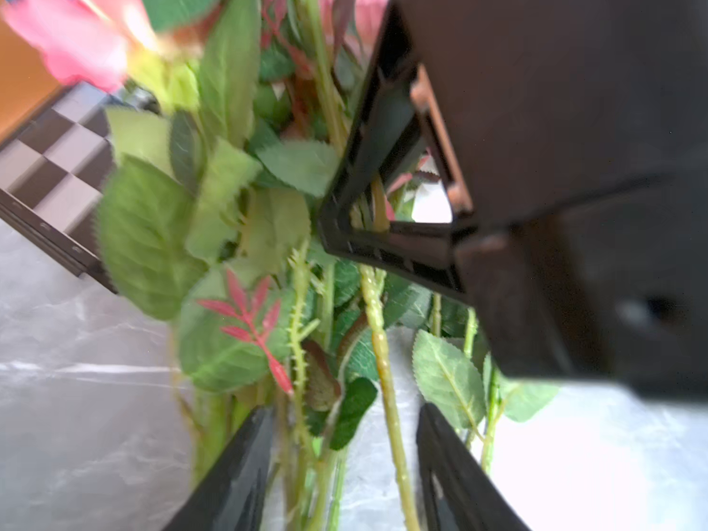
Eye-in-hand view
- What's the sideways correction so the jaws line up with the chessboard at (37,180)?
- left: 240 mm
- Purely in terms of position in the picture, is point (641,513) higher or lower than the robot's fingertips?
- lower
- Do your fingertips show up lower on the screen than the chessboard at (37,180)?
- yes
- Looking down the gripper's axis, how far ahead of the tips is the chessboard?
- 178 mm
